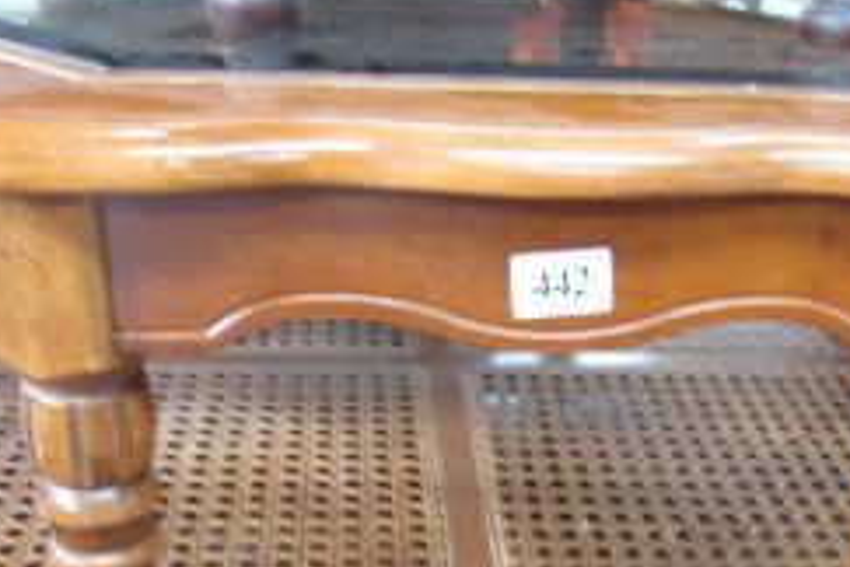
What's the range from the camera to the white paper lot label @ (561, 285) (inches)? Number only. 29.8
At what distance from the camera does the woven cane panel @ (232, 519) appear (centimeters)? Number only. 114.1
